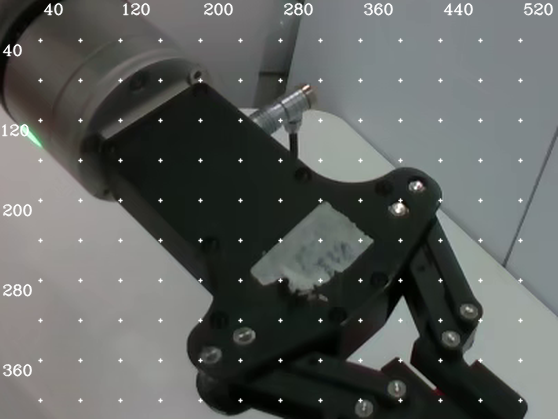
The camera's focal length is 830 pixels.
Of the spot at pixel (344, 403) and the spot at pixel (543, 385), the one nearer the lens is the spot at pixel (344, 403).
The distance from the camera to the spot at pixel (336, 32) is 825 mm.
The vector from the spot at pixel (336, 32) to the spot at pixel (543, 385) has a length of 433 mm.
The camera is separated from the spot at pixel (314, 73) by 871 mm.
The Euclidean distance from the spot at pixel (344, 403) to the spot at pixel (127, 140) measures 110 mm.
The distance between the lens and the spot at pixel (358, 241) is 240 mm.
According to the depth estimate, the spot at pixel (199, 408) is 442 mm from the camera.
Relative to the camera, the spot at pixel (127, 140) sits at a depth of 270 mm.
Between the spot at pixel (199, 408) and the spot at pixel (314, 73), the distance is 500 mm.
